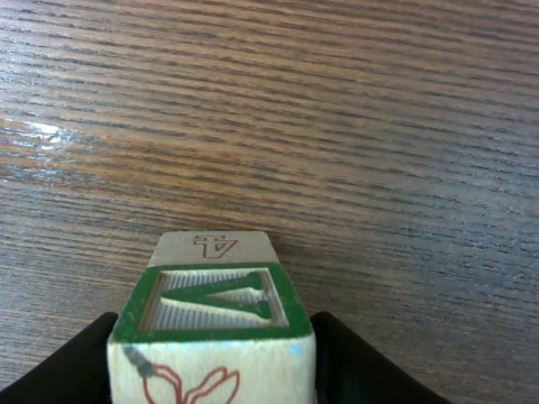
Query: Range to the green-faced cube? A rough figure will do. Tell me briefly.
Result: Around 64mm.
